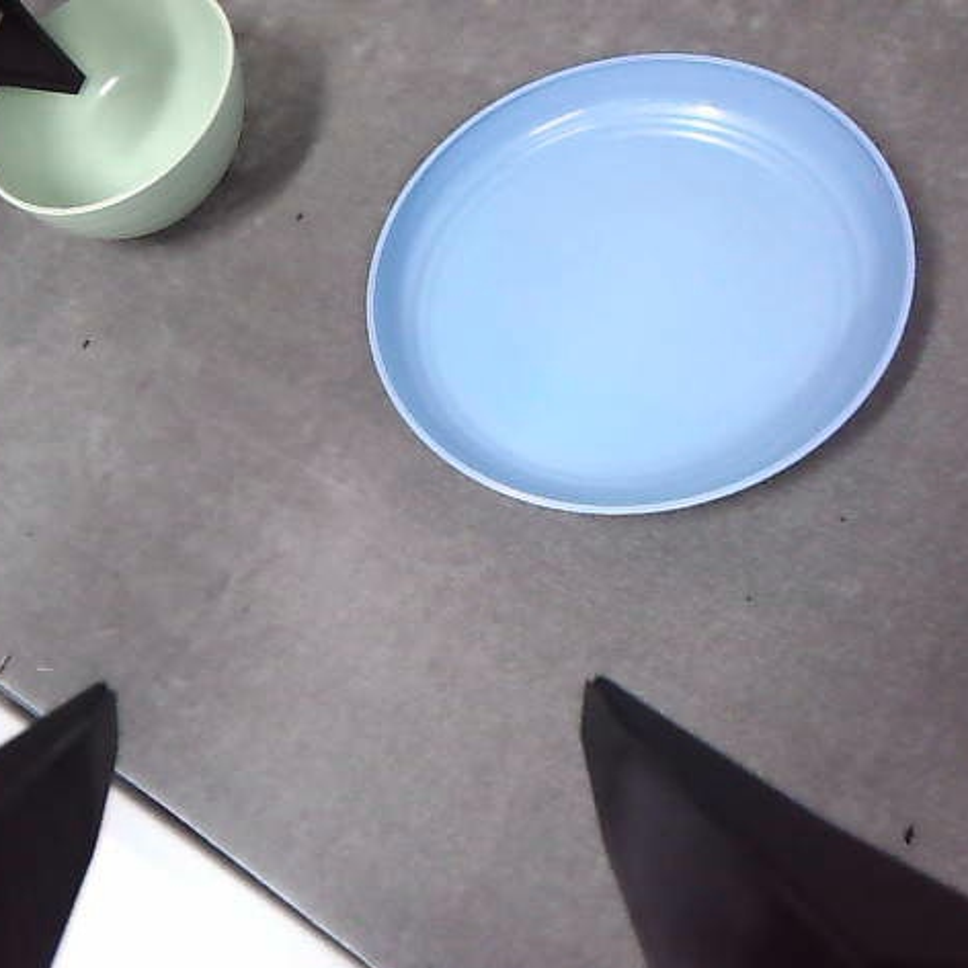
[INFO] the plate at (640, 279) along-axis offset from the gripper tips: 274mm
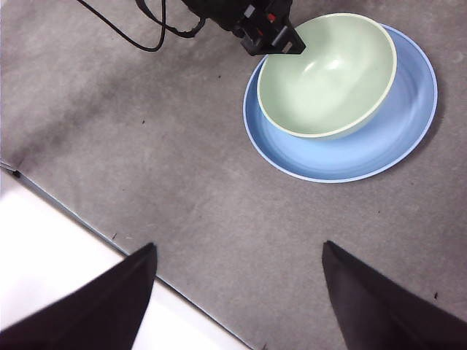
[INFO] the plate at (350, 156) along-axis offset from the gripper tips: 227mm
